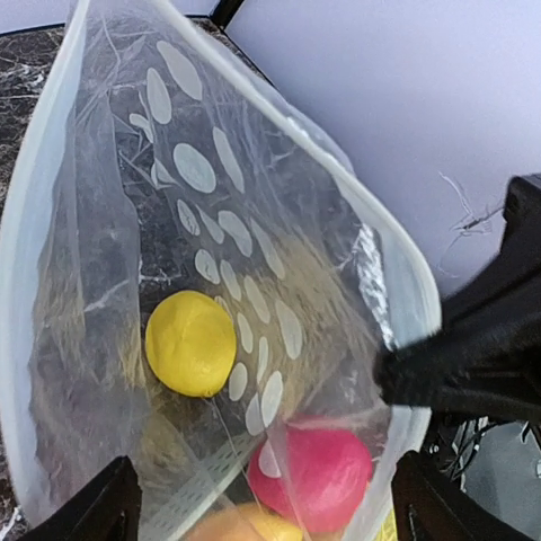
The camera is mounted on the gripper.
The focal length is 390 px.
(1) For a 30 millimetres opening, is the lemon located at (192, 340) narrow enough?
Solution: No.
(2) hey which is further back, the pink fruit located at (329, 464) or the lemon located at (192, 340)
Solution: The lemon.
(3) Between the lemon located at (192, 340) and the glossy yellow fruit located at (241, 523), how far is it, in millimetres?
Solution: ~131 millimetres.
